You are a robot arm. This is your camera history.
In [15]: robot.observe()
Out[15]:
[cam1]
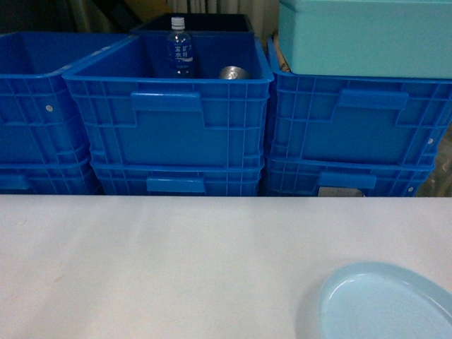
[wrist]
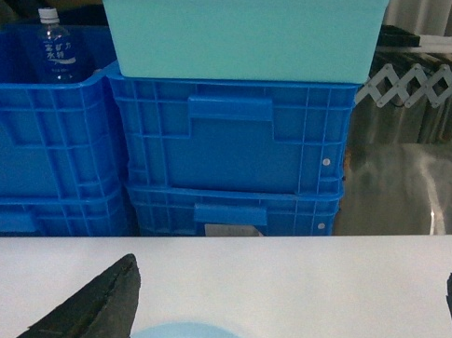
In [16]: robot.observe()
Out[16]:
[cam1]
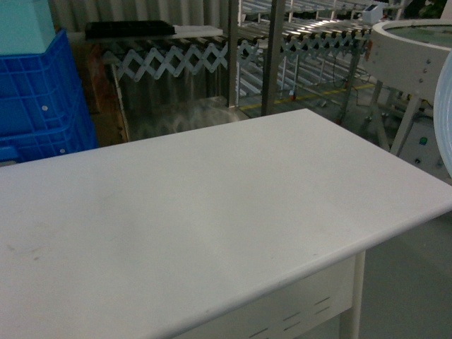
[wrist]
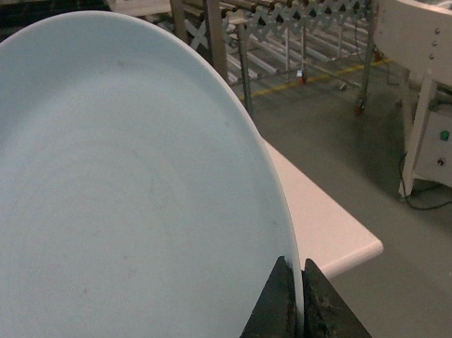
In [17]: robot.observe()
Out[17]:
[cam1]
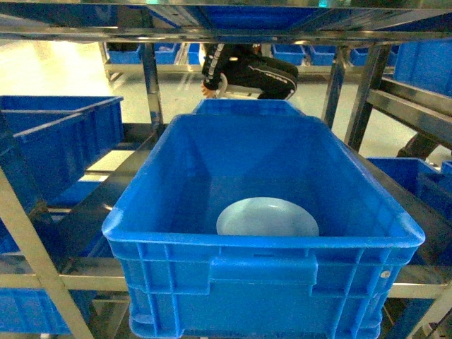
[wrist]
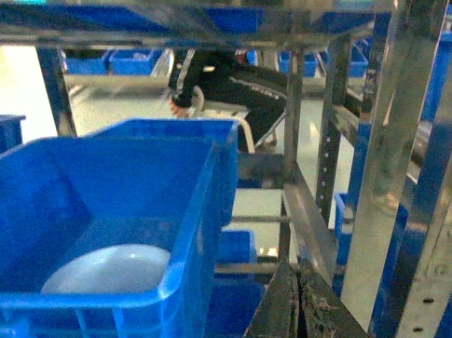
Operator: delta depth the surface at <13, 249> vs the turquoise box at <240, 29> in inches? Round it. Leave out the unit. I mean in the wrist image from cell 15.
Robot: 3
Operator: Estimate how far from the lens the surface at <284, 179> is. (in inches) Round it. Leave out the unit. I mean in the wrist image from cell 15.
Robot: 20
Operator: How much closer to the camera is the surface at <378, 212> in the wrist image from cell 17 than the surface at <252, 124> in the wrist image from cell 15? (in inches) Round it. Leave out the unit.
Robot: 6
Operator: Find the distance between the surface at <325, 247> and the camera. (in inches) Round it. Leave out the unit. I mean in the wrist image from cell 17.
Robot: 24
